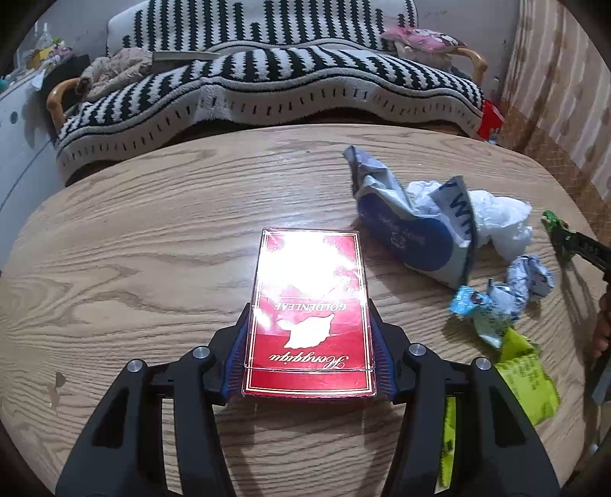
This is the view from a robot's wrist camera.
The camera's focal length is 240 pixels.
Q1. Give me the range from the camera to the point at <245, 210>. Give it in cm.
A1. 17.9 cm

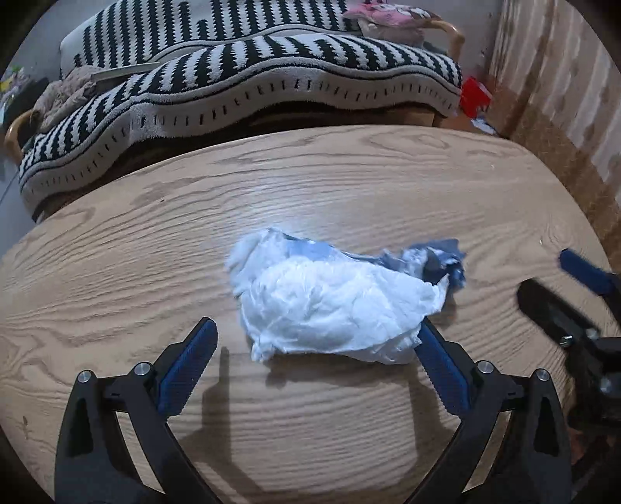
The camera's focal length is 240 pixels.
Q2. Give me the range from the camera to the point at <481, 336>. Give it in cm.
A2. 12.4 cm

